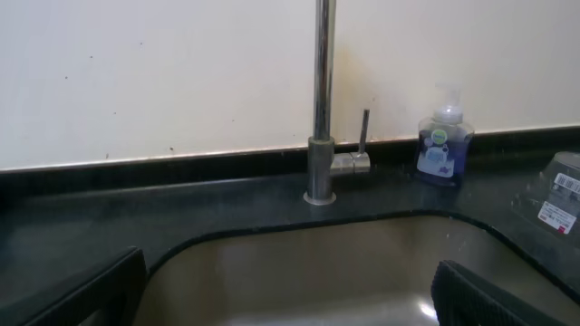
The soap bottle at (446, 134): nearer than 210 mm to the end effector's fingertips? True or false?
false
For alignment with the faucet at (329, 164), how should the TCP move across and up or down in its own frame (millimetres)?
right by 50 mm; down by 114 mm
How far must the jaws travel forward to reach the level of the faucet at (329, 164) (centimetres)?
29.0 cm
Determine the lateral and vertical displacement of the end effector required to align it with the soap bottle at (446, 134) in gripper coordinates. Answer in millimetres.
right by 232 mm; down by 94 mm
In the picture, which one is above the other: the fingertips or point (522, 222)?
point (522, 222)
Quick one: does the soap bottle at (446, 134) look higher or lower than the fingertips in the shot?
higher
